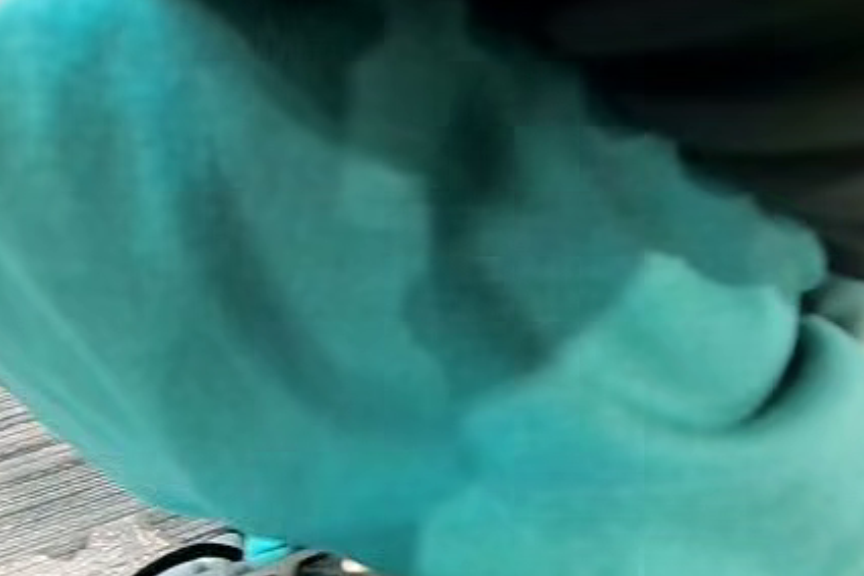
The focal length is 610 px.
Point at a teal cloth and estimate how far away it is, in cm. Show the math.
Position in the image: (314, 253)
Edge pixels: (331, 547), (510, 43)
Size in the image = √((510 − 331)² + (547 − 43)²) = 535 px
Physical size ≈ 7.1 cm
Distance from the camera = focal length × physical size ÷ size in the image = 610 × 7.1 ÷ 535 = 8.1 cm
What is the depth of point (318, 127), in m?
0.074
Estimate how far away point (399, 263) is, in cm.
7.7
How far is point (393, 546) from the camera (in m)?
0.084
